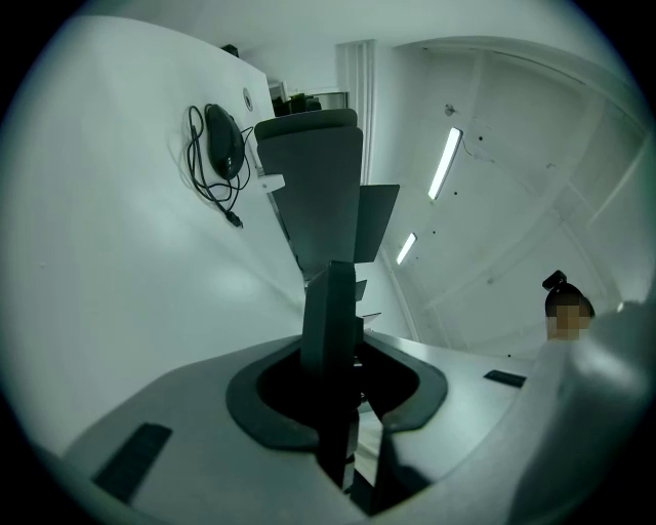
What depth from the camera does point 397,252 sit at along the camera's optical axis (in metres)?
4.976

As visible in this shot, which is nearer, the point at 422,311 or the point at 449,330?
the point at 449,330

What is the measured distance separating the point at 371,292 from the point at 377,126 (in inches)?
166.89

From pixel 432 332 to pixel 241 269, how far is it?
16.353 feet

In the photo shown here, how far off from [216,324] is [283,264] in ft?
1.065

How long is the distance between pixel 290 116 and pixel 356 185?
0.232 metres

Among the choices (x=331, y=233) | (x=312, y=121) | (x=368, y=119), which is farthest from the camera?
(x=368, y=119)

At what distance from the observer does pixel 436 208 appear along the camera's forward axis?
2976 mm

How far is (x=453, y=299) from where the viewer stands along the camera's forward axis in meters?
2.899

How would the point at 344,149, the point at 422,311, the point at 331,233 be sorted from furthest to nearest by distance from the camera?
the point at 422,311, the point at 331,233, the point at 344,149

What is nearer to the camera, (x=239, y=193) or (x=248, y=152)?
(x=239, y=193)

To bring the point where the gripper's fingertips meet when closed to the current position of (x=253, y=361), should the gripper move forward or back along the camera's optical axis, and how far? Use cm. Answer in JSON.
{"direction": "back", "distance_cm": 5.0}

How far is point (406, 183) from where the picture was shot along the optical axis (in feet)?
11.513

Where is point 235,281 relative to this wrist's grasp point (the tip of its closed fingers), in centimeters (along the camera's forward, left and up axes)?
(7.6, 13.5, 2.3)

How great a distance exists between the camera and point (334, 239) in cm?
57.5

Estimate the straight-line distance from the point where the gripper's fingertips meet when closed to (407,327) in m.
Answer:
5.029

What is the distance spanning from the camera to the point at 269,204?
1.290 feet

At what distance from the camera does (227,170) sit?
0.168 meters

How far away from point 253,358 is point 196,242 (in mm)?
132

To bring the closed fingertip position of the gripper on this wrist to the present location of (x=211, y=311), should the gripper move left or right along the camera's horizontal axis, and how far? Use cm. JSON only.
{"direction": "left", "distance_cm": 13.0}

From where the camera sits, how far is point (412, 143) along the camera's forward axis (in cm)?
263.7

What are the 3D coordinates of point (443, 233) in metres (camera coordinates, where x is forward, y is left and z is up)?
(2.951, -2.466, 0.562)

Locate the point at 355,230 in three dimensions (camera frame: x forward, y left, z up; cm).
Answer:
(54.6, -8.7, 10.3)

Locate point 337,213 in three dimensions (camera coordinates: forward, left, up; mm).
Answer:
(472, -21, 141)

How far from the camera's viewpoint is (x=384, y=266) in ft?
16.960

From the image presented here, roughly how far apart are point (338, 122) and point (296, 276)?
0.533 meters
